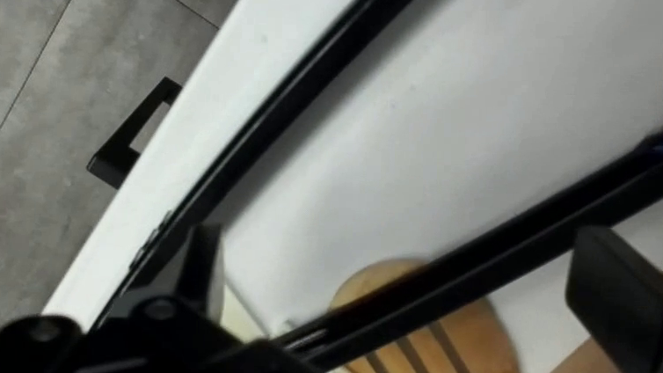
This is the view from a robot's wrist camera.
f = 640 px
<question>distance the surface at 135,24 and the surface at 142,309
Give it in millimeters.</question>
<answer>976 mm.</answer>
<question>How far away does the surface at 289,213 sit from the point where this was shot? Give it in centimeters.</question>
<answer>20.9 cm.</answer>
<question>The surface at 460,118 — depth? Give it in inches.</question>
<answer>8.0 in.</answer>
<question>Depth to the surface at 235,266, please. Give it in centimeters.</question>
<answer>21.4 cm.</answer>
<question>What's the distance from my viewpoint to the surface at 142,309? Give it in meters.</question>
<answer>0.112 m.</answer>
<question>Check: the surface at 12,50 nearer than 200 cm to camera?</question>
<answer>Yes.</answer>
